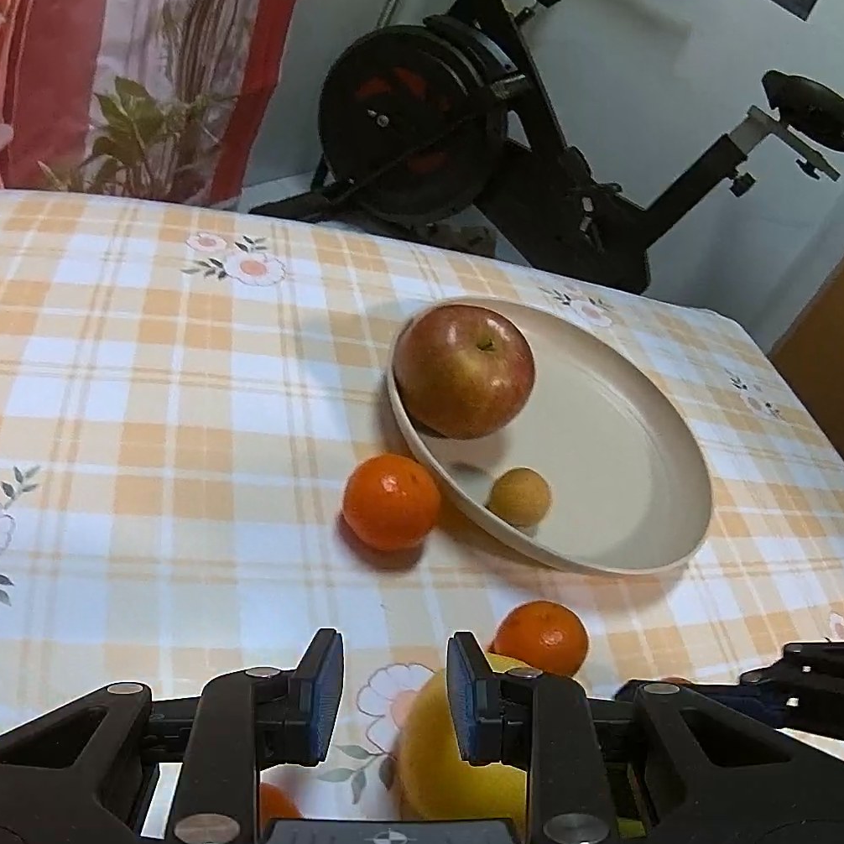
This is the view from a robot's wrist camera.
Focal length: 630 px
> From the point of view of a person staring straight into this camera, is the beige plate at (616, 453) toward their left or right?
left
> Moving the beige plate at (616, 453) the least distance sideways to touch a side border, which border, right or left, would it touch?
right
